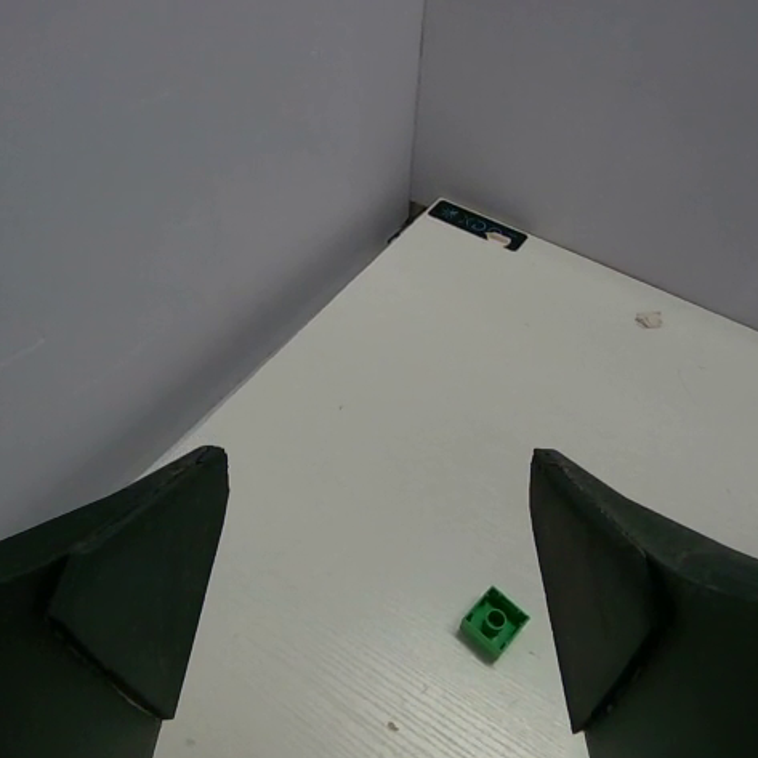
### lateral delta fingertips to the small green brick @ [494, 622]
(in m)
0.069 m to the right

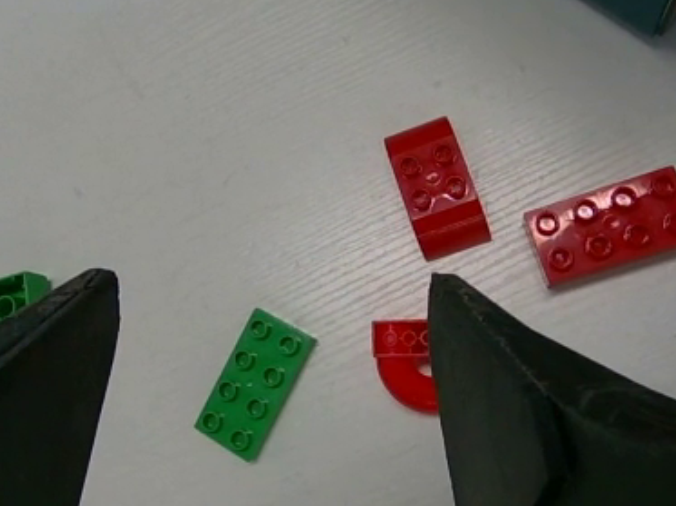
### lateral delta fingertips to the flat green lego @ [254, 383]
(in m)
0.014 m to the left

